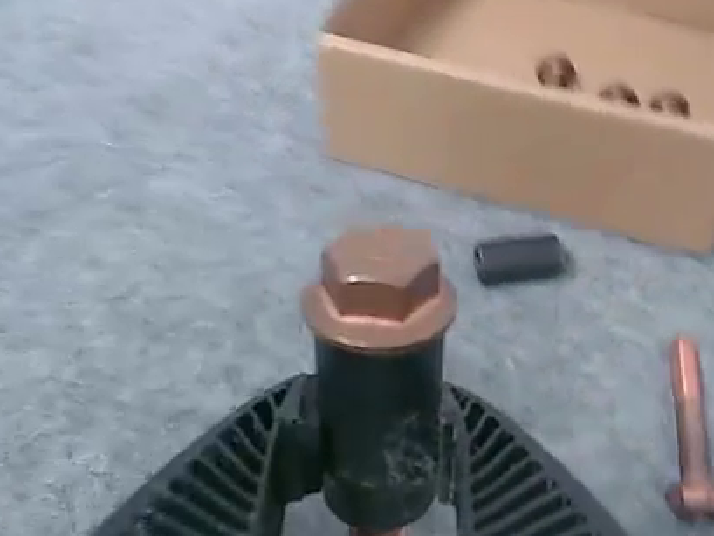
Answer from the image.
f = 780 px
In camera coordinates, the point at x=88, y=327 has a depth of 0.33 m.
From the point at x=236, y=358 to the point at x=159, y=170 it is 0.12 m.
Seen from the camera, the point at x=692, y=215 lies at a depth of 0.32 m.
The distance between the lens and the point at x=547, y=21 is 0.45 m.
